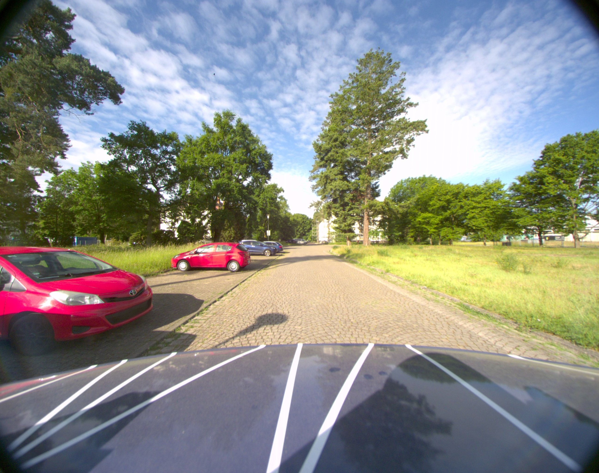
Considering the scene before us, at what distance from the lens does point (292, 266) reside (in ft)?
42.1

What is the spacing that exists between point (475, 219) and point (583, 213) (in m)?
9.06

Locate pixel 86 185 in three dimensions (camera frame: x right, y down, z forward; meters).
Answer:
(-38.53, -9.51, 37.75)

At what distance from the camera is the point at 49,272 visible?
13.9 ft

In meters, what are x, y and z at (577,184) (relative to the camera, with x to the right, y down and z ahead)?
(25.85, -5.06, 19.65)

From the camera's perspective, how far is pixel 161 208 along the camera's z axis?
105 feet

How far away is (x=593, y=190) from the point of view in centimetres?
1823

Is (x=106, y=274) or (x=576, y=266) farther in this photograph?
(x=576, y=266)

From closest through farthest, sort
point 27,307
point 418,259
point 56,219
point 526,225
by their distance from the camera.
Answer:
point 27,307 → point 418,259 → point 526,225 → point 56,219

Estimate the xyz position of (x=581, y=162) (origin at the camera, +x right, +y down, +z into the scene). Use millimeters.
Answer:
(24684, -6716, 18467)

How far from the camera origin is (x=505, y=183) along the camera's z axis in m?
30.2

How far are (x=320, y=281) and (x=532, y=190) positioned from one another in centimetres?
2870

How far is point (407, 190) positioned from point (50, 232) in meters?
69.6

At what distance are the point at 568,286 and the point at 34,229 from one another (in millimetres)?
58926

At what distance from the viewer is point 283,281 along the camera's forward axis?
27.6ft

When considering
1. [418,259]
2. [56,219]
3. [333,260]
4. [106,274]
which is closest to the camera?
[106,274]

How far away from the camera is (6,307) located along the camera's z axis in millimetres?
2897

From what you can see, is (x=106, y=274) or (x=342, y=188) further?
(x=342, y=188)

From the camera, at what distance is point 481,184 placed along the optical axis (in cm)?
3065

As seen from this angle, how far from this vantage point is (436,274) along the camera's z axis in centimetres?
867

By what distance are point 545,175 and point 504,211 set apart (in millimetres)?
6289

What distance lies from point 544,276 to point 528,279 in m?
1.90
